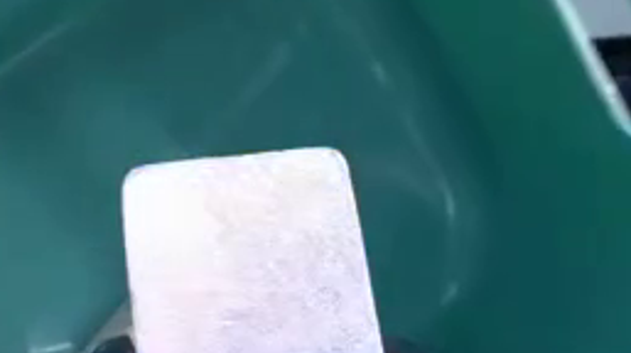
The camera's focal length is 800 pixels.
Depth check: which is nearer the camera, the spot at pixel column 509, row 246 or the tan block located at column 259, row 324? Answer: The closer one is the tan block located at column 259, row 324.
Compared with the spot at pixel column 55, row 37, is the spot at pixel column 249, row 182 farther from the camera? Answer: No
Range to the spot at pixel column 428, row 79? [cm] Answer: Somewhere near 19.8 cm.
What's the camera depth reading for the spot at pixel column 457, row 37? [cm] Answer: 18.5 cm, roughly.
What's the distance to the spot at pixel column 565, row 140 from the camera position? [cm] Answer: The camera is 17.9 cm from the spot at pixel column 565, row 140.
